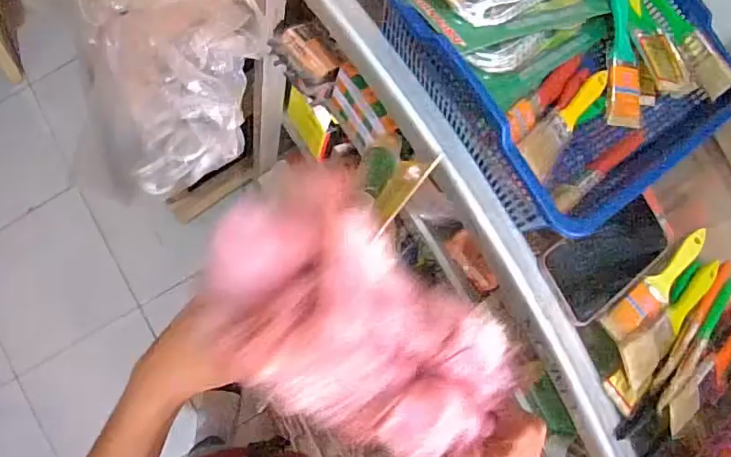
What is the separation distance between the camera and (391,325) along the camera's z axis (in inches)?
10.69

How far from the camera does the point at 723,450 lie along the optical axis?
41.6 cm

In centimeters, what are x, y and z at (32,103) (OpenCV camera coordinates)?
(-101.3, -41.5, 150.2)

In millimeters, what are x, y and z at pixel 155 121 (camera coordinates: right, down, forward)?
(-284, -152, 731)

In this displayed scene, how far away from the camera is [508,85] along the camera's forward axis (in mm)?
464

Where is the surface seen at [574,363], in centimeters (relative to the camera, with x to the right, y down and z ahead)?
(18.4, 11.1, 45.5)

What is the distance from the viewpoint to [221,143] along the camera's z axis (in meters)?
0.794

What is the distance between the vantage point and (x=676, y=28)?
1.708 feet

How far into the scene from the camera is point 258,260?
24.4 centimetres

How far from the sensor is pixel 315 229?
0.810ft

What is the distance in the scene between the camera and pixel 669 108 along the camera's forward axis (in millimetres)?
540

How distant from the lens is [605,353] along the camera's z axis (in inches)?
18.32
